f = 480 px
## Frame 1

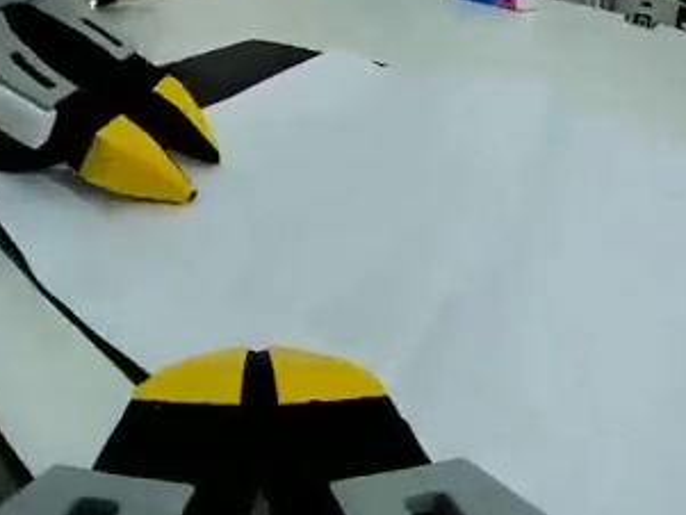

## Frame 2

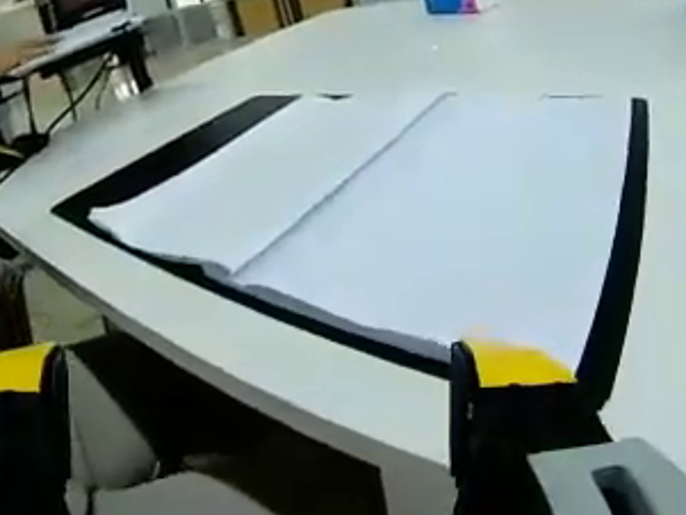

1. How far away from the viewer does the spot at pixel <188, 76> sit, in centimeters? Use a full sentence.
Measured from the camera, the spot at pixel <188, 76> is 89.5 centimetres away.
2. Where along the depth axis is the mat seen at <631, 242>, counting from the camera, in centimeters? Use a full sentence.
The camera is separated from the mat seen at <631, 242> by 22.1 centimetres.
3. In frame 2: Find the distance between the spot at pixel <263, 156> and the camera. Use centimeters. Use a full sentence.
Relative to the camera, the spot at pixel <263, 156> sits at a depth of 42.2 centimetres.
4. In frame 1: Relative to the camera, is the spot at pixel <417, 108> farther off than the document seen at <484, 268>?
Yes.
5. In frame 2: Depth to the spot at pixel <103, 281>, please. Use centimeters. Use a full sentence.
The camera sees the spot at pixel <103, 281> at a depth of 29.7 centimetres.
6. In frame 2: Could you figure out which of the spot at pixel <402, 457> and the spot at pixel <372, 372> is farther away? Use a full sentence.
In terms of distance to the camera, between the spot at pixel <402, 457> and the spot at pixel <372, 372> the larger belongs to the spot at pixel <372, 372>.
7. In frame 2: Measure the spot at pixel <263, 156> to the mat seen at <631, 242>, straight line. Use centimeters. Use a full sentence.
distance from the spot at pixel <263, 156> to the mat seen at <631, 242> is roughly 31.6 centimetres
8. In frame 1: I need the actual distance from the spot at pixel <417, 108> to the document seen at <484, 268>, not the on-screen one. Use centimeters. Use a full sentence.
Taking depth into account, the spot at pixel <417, 108> and the document seen at <484, 268> are 16.2 centimetres apart.
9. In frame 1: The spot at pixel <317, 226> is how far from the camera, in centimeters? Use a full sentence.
The spot at pixel <317, 226> is at a depth of 18.8 centimetres.
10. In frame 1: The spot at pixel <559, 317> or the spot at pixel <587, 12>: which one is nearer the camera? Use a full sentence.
Comparing how far the spot at pixel <559, 317> and the spot at pixel <587, 12> are from the camera, the nearer is the spot at pixel <559, 317>.
